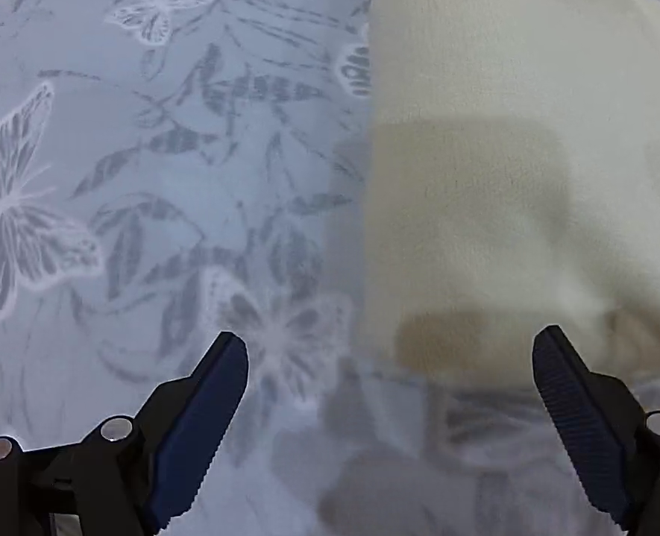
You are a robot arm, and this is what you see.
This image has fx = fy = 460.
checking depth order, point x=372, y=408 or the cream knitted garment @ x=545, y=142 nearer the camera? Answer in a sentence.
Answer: The cream knitted garment @ x=545, y=142 is closer to the camera.
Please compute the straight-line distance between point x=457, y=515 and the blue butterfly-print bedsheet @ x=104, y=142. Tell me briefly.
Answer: Somewhere around 25.2 cm.
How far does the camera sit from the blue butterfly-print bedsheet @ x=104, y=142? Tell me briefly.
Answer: 21.9 cm or so.
